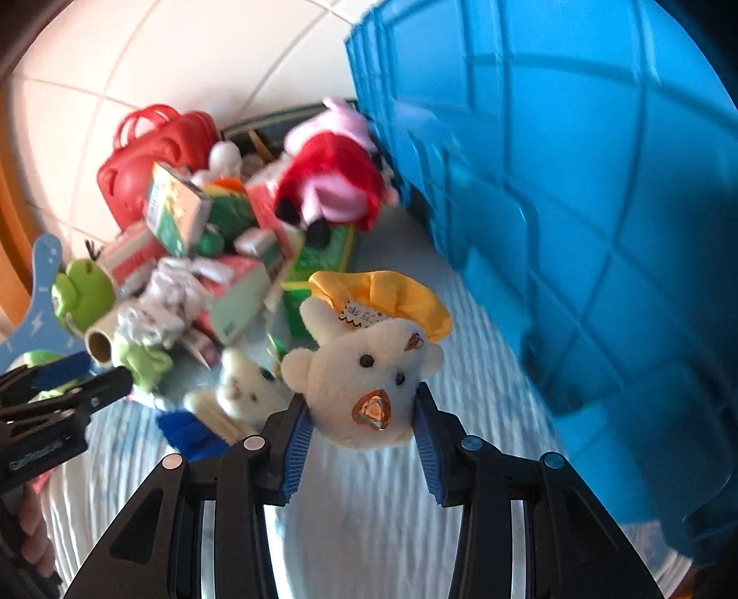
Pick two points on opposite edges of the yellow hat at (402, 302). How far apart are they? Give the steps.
Real span ≈ 7.2 cm
Endpoints: (312, 275), (451, 318)
Span in the image = √((451 - 312)² + (318 - 275)²) = 145 px
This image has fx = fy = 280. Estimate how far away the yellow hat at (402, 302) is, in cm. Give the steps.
Distance from the camera = focal length · real span / span in the image = 280 · 7.2 / 145 = 13.9 cm
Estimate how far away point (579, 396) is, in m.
0.090
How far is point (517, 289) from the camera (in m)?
0.119
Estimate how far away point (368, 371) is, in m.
0.099
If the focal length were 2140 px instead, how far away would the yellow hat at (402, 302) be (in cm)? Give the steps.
Distance from the camera = focal length · real span / span in the image = 2140 · 7.2 / 145 = 106.3 cm
